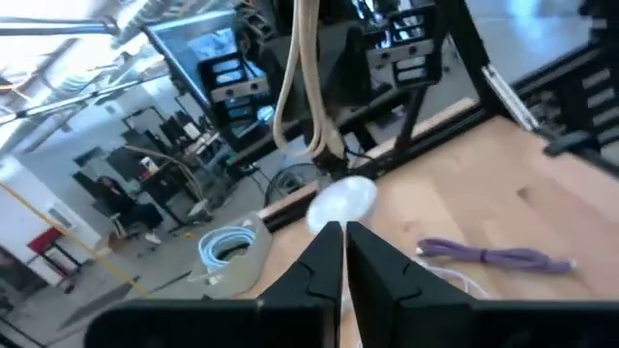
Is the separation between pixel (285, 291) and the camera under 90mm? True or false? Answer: True.
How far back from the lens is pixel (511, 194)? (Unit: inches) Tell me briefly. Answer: Pixel (511, 194) lies at roughly 17.8in from the camera.
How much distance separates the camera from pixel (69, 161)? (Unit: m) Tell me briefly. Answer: The z-distance from the camera to pixel (69, 161) is 4.664m.
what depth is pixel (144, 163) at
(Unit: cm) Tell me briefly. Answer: Looking through the camera, pixel (144, 163) is about 408.5cm away.
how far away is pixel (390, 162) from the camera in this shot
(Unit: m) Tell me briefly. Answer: From the viewpoint of this photo, pixel (390, 162) is 0.710m away.
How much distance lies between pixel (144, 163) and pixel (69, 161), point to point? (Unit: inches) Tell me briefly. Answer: From pixel (144, 163) to pixel (69, 161) it is 61.8in.
